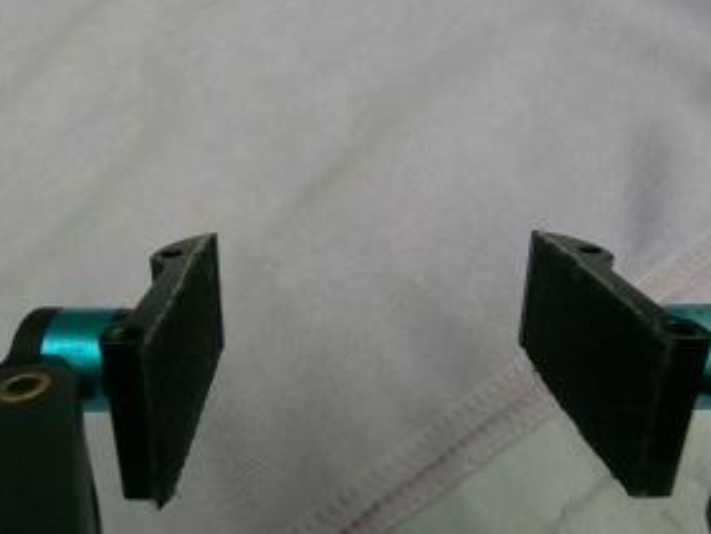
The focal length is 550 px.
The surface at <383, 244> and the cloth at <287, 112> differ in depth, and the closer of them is the surface at <383, 244>.
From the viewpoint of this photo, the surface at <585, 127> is 7 inches away.
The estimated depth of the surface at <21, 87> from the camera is 8 inches.
